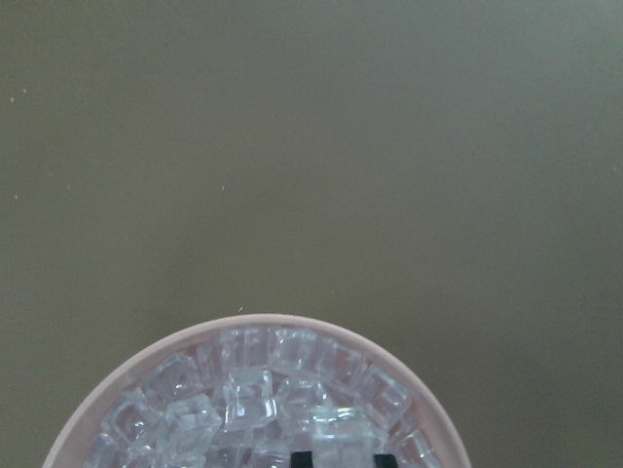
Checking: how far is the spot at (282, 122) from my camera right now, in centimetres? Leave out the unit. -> 40.2
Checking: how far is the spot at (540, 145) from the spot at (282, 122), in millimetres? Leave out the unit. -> 242
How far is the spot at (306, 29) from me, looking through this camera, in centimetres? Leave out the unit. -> 41.8
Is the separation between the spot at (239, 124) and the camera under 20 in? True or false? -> true
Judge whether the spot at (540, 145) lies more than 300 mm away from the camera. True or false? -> true
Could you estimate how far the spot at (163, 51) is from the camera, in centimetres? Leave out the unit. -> 40.0
